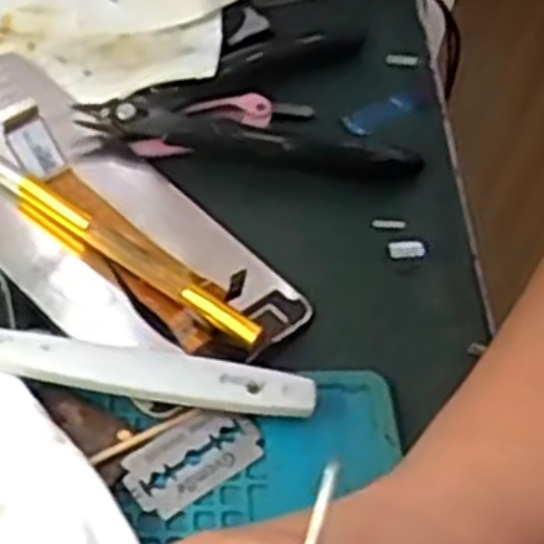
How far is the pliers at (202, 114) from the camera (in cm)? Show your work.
Edges: (77, 120), (422, 157)
True size across the line of sight ≈ 12.7 cm
Apparent size = √((422 - 77)² + (157 - 120)²) = 347 px
Focal length ≈ 960 px
Depth = focal length · true size / apparent size = 960 · 12.7 / 347 = 35.1 cm
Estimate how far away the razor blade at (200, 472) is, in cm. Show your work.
Edges: (132, 500), (251, 420)
True size across the line of sight ≈ 4.2 cm
Apparent size = √((251 - 132)² + (500 - 420)²) = 143 px
Depth = focal length · true size / apparent size = 960 · 4.2 / 143 = 28.2 cm
